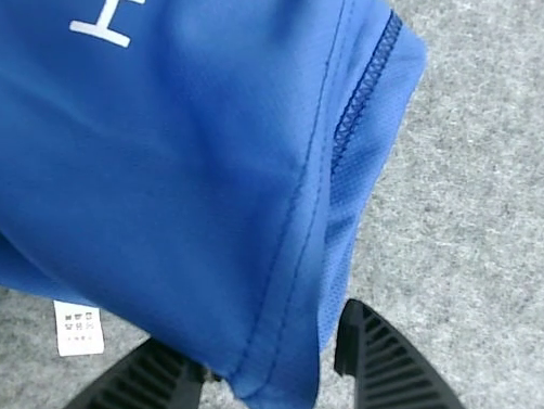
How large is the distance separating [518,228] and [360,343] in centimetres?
9.9

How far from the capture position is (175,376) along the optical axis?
0.100 metres

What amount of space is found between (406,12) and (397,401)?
0.139 m

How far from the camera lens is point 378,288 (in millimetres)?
170

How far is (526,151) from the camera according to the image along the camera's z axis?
178 millimetres

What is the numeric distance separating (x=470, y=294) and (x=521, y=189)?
4.2 centimetres

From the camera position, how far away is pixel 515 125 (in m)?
0.178

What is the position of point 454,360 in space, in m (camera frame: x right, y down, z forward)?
(0.064, 0.054, 0.171)

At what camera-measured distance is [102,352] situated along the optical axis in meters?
0.161

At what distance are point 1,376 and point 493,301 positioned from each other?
168 millimetres

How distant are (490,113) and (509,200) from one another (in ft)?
0.104

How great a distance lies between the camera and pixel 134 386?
0.094m

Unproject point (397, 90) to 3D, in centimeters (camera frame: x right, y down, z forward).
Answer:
(4.2, -3.8, 16.5)

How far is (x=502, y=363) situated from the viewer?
0.172 m

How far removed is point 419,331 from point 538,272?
0.047 metres

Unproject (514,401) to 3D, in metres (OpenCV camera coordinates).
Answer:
(0.085, 0.069, 0.171)

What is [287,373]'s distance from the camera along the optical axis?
0.352 feet

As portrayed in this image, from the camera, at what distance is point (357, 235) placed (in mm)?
171
